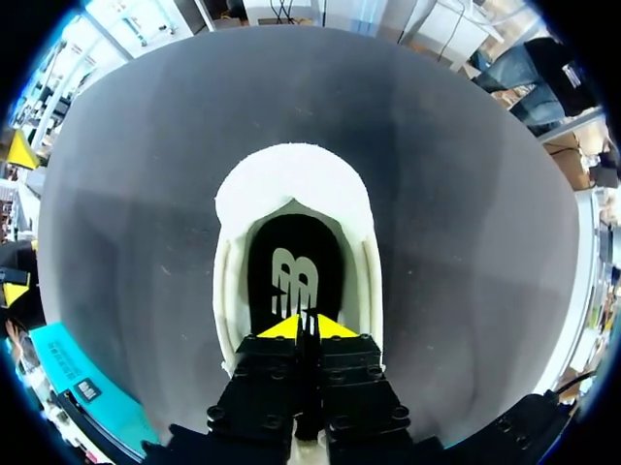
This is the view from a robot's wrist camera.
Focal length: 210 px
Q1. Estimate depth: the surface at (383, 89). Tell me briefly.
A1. I'd estimate 172 millimeters.

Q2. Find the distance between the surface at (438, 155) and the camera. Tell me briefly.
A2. 171 millimeters from the camera.

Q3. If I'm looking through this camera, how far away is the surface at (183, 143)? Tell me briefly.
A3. Its depth is about 173 millimeters.

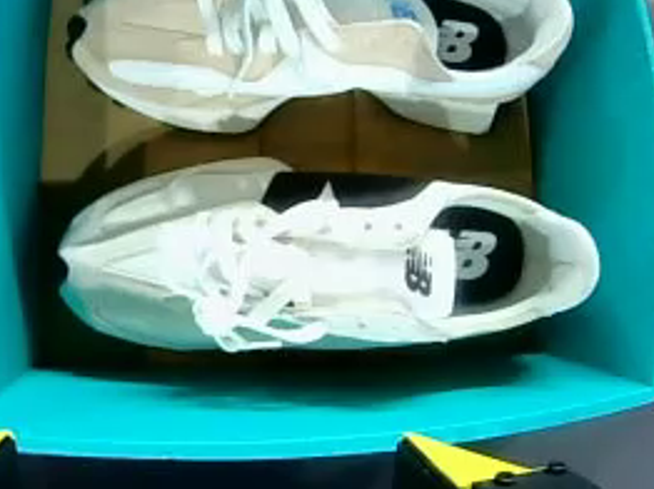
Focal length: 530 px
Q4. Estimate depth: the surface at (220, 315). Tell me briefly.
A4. I'd estimate 225 millimeters.

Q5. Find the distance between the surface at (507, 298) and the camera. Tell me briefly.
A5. 305 millimeters from the camera.

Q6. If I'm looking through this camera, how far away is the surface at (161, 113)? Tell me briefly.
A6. Its depth is about 289 millimeters.

